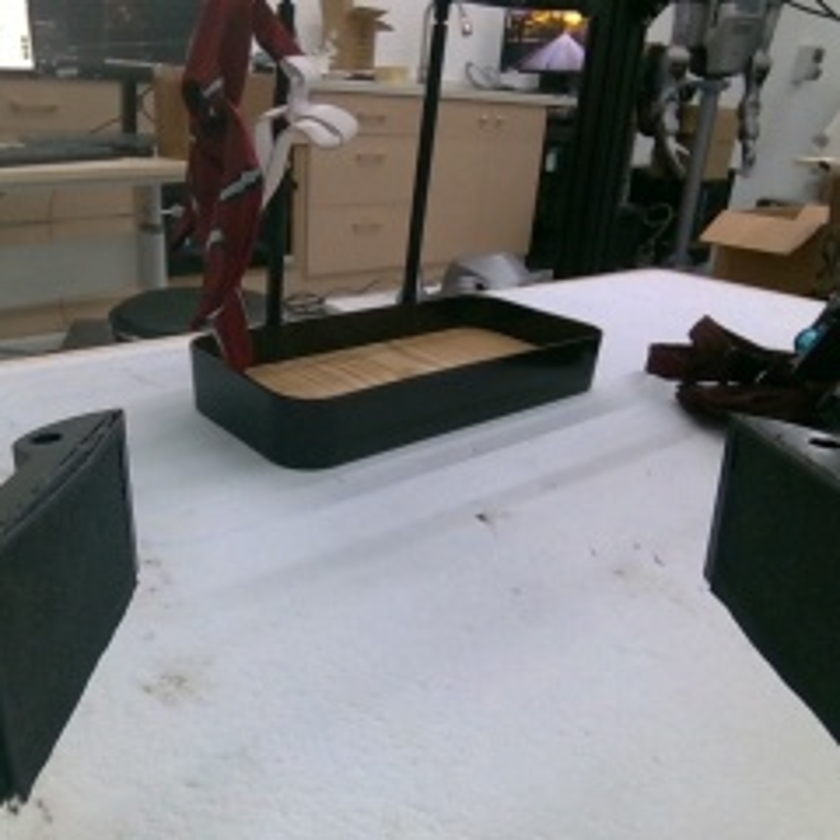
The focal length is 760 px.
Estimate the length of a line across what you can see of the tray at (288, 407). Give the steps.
Physical span ≈ 19.8 cm
Edges: (200, 412), (598, 349)
Apparent span = √((598 - 200)² + (412 - 349)²) = 403 px
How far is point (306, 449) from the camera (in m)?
0.293
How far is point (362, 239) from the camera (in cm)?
331.5
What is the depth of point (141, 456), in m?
0.301
